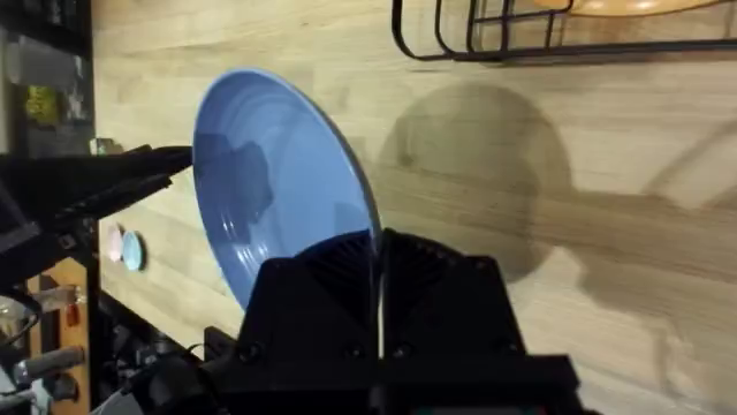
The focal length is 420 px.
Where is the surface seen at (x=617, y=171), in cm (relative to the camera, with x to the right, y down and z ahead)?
(17.5, -2.2, 30.2)

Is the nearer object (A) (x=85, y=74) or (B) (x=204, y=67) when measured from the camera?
(B) (x=204, y=67)

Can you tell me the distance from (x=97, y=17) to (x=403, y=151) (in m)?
0.777

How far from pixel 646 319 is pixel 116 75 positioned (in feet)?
2.954

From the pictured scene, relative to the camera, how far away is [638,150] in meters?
0.293

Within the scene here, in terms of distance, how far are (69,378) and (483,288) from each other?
6.203 ft

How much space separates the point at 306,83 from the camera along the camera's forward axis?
487 millimetres

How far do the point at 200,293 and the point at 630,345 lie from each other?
1.965 ft

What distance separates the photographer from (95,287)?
4.437 feet

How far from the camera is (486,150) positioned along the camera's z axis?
0.361 meters

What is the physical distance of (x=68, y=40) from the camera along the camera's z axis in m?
0.879

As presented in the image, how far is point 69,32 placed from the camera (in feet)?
2.876

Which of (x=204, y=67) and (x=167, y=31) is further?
(x=167, y=31)

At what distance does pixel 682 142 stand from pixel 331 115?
32.0 centimetres

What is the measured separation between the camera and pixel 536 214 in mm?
340

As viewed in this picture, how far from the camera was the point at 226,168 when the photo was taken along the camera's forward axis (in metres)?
0.252

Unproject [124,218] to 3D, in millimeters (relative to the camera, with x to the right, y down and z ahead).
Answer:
(-494, 34, 836)

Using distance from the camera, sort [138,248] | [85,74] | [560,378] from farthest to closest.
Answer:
[85,74], [138,248], [560,378]

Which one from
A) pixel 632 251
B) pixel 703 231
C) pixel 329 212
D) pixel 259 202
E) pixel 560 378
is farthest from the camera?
pixel 632 251

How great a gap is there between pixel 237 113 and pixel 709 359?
337 mm

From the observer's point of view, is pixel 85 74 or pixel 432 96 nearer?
pixel 432 96

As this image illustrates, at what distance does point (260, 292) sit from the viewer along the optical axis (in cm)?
14.6

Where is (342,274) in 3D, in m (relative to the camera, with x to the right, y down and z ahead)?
(-0.012, 0.029, 0.164)
